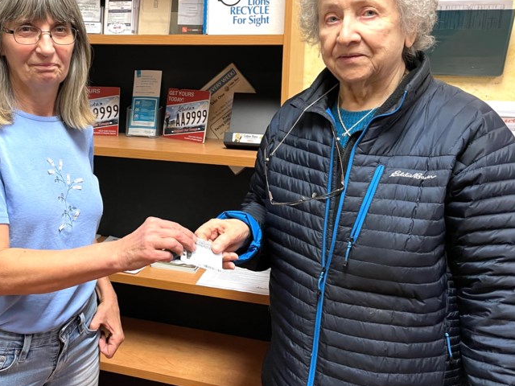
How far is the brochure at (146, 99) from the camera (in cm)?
224.0
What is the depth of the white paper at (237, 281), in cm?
202.9
